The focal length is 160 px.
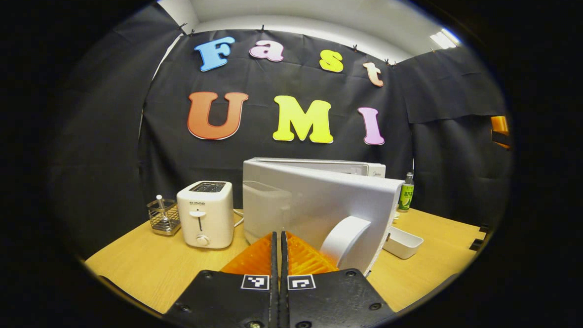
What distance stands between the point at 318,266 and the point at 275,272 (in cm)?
2.8

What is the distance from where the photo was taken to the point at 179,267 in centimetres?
18.7

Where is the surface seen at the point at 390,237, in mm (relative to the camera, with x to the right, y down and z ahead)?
(256, 210, 301)

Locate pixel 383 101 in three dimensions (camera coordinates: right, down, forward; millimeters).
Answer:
(659, -500, 902)

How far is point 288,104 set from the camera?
78.9cm

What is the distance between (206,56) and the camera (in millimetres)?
611

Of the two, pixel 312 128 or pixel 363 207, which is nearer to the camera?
pixel 363 207

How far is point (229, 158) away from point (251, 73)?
0.539m

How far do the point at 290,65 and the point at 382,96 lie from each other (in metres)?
0.680

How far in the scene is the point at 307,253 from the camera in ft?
0.332

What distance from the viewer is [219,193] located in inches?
12.76

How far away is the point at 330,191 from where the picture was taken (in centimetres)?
14.5

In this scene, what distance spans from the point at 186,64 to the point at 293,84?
0.654 meters

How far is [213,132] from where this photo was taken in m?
0.654

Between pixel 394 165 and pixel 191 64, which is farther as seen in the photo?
pixel 394 165

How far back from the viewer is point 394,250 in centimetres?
26.7

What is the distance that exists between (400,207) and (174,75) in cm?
137.0

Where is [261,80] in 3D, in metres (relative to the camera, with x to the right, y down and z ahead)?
(-0.154, -0.518, 0.738)

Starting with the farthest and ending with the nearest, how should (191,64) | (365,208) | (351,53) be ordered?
(351,53), (191,64), (365,208)

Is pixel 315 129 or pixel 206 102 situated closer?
pixel 206 102

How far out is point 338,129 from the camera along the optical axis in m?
0.847

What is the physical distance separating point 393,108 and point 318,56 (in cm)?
67.7

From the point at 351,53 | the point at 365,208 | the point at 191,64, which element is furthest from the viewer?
the point at 351,53
